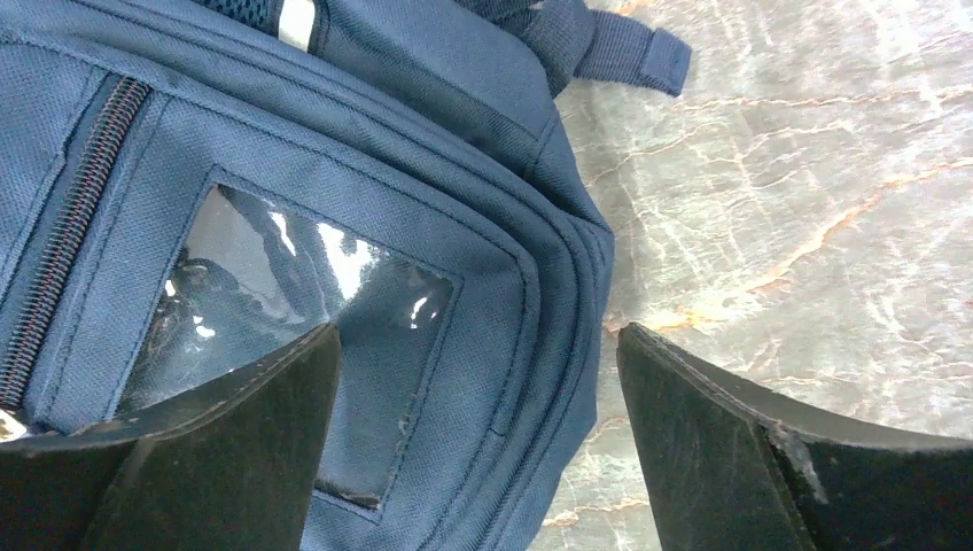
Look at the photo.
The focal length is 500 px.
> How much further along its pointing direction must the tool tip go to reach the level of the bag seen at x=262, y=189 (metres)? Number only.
0.023
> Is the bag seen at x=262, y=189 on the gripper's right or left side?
left
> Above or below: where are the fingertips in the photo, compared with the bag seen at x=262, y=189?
below
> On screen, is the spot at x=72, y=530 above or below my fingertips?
below
